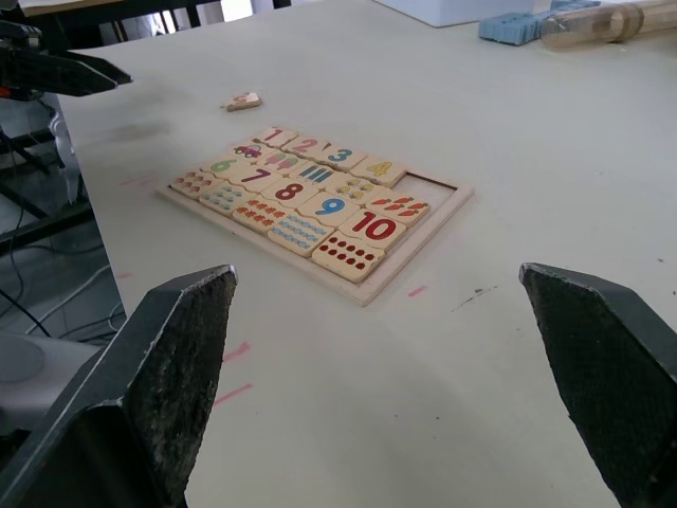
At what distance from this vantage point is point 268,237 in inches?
10.19

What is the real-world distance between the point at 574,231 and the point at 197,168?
274mm

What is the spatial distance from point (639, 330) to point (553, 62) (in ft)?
1.571

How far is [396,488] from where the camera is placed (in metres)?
0.147

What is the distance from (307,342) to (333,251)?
0.062m

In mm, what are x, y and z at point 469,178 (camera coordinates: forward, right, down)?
(290, 93, -53)

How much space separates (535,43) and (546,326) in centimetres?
52.8

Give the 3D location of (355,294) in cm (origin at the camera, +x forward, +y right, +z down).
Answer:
(21.8, 0.9, 2.2)

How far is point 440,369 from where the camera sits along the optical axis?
0.593 feet

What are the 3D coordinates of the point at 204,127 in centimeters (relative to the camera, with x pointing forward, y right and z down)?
(39.8, -12.9, -12.3)

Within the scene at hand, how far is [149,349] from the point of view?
0.061m

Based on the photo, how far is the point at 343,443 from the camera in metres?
0.161

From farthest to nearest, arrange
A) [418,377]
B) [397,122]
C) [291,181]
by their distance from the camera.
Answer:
[397,122]
[291,181]
[418,377]

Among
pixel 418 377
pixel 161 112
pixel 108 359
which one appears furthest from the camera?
pixel 161 112

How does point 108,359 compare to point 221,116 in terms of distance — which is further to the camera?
point 221,116

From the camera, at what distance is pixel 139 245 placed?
0.271m

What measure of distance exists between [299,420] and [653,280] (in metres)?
0.187

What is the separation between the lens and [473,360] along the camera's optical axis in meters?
0.183

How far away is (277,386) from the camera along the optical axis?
182 millimetres

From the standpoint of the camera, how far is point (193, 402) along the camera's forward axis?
0.074 meters

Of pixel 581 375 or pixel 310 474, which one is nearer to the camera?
pixel 581 375

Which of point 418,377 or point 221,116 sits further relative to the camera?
point 221,116
